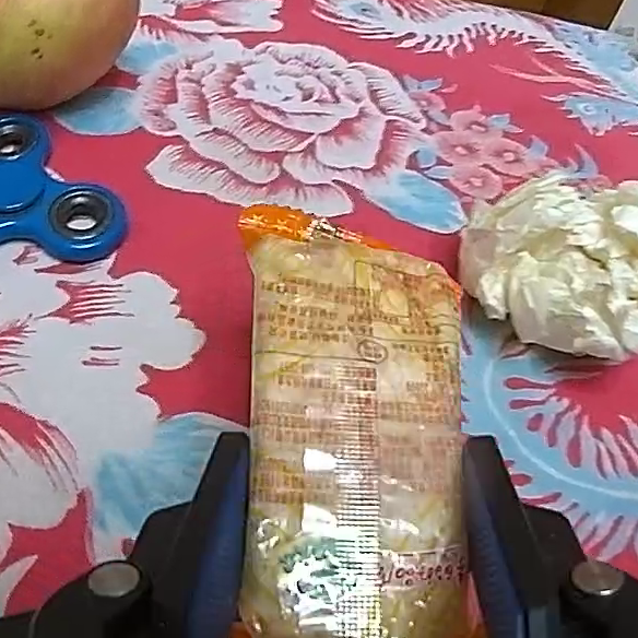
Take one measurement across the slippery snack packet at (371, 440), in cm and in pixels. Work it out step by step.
True span ≈ 3.8 cm
Edges: (250, 440), (462, 440)
Apparent span = 462 - 250 = 212 px
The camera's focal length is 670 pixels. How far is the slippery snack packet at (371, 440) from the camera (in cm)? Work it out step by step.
Depth = focal length × true span / apparent span = 670 × 3.8 / 212 = 12.0 cm
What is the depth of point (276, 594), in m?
0.099
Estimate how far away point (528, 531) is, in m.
0.090
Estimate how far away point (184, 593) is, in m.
0.076
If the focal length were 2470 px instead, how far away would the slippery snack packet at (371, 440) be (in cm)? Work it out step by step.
Depth = focal length × true span / apparent span = 2470 × 3.8 / 212 = 44.3 cm
